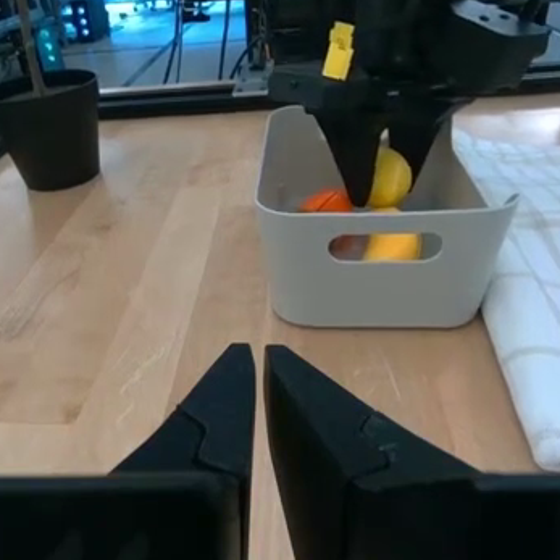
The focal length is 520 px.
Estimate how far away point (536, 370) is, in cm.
25.6
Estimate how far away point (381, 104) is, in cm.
32.1
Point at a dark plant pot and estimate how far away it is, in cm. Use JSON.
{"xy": [45, 125], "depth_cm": 49.2}
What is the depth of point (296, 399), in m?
0.080
